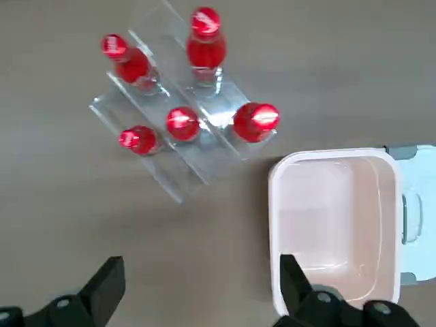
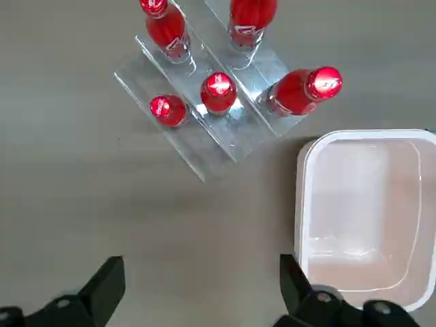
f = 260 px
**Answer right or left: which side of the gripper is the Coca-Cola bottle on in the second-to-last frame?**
left

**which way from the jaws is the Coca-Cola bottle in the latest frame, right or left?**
right

